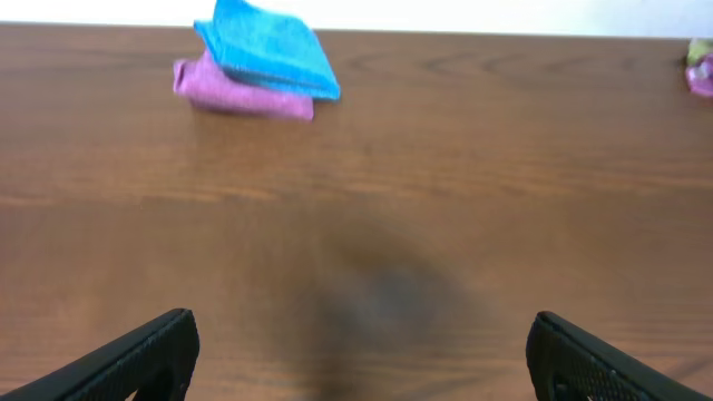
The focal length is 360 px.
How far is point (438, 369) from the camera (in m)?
0.284
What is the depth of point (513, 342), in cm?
30.0
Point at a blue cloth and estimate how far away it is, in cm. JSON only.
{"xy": [265, 50], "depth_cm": 42.4}
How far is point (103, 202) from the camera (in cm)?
36.0
